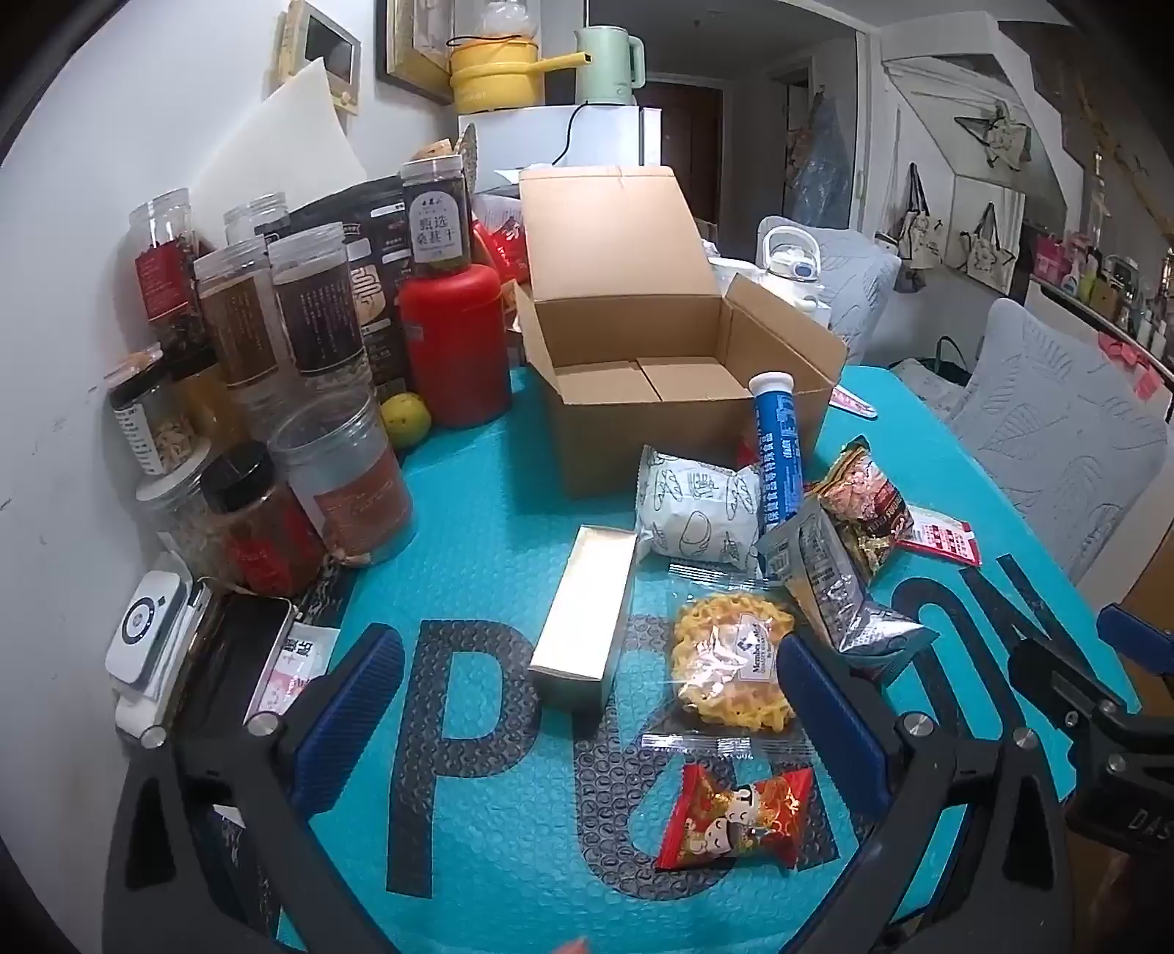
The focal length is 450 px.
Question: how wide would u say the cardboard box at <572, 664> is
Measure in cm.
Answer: around 3.9 cm

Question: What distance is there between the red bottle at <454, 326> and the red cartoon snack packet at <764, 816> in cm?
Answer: around 41.9 cm

